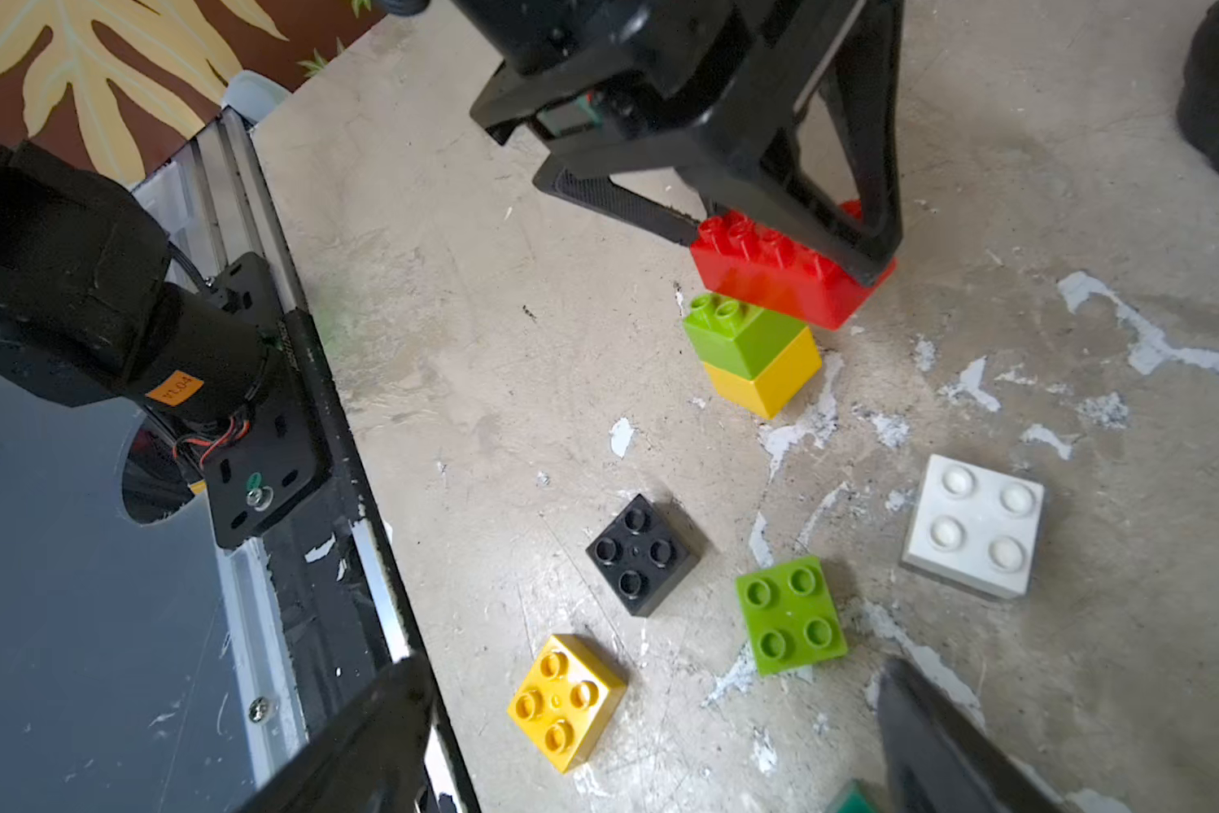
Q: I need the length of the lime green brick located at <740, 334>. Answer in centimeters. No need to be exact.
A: ~4 centimetres
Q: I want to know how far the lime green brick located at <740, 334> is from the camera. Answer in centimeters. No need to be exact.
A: ~19 centimetres
